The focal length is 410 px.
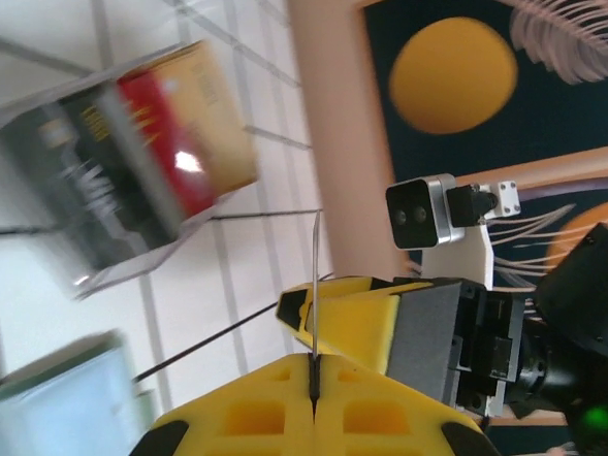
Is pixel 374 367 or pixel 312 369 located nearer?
pixel 312 369

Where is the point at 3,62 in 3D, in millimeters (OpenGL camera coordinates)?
(-158, 87, -215)

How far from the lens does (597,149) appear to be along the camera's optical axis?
1.865 ft

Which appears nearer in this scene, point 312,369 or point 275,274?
point 312,369

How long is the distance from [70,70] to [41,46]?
1.9cm

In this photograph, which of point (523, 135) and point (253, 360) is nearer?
point (253, 360)

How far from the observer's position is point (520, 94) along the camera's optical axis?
0.600 meters

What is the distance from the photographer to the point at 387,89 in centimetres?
66.7

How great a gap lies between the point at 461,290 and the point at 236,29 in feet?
1.365

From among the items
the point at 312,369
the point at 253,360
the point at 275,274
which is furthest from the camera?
the point at 275,274

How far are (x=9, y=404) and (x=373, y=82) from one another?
0.635 m

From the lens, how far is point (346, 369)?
0.270ft

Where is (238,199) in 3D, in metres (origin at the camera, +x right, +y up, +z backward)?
(-0.066, 0.029, -0.418)

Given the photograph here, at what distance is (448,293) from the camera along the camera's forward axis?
0.187m

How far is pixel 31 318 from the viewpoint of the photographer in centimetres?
20.7

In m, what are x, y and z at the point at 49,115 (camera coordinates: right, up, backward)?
(-0.121, 0.054, -0.194)

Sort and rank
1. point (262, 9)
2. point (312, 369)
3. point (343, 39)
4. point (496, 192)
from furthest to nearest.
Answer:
point (343, 39) → point (262, 9) → point (496, 192) → point (312, 369)

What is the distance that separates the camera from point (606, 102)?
22.16 inches

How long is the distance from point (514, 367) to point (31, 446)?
233mm

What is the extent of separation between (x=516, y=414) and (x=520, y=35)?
0.567 m

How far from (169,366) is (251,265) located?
0.150 metres

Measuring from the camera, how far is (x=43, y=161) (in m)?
0.202

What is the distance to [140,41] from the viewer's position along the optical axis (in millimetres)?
318
